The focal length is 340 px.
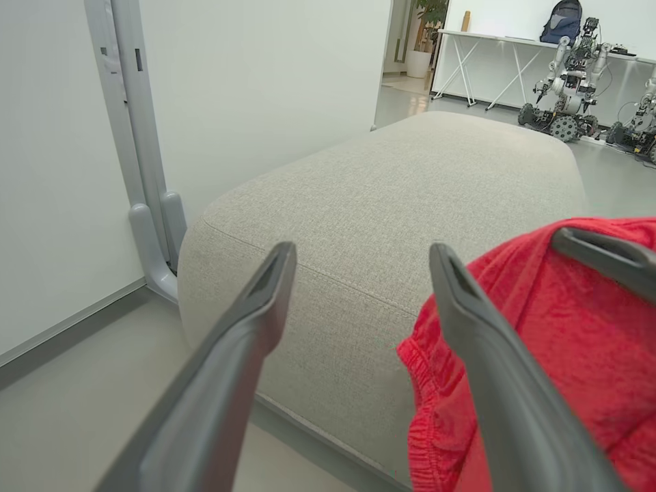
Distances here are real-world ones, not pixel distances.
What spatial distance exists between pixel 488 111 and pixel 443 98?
0.69 metres

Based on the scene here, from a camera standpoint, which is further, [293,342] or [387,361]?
[293,342]

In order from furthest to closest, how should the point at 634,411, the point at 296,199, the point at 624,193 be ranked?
the point at 624,193, the point at 296,199, the point at 634,411

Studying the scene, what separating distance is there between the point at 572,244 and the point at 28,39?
2.058ft

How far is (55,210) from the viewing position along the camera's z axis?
526 mm

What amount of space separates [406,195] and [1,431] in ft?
2.26

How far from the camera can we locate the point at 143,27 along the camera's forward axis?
0.53m

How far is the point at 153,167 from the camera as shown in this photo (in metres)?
0.64

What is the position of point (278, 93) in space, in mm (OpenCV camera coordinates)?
(-123, -385, 839)

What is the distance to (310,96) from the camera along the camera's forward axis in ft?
3.11

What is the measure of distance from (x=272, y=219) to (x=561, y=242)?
13.22 inches

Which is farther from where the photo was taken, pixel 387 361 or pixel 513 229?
pixel 513 229

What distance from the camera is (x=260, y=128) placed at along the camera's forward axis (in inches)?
32.73

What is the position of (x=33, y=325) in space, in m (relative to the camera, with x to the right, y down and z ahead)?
(-0.472, 0.128, 0.554)

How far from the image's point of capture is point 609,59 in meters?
2.72

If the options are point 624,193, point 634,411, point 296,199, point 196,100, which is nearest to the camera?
point 634,411

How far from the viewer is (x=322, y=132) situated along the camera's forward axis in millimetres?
1065

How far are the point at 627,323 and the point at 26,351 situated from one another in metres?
0.76

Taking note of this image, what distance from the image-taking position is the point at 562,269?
122 mm

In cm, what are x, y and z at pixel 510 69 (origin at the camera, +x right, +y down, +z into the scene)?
(196.0, -190.5, 334.5)

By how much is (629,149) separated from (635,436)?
3.58 m

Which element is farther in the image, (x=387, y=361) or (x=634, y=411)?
(x=387, y=361)

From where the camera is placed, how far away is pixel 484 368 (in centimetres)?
6.7
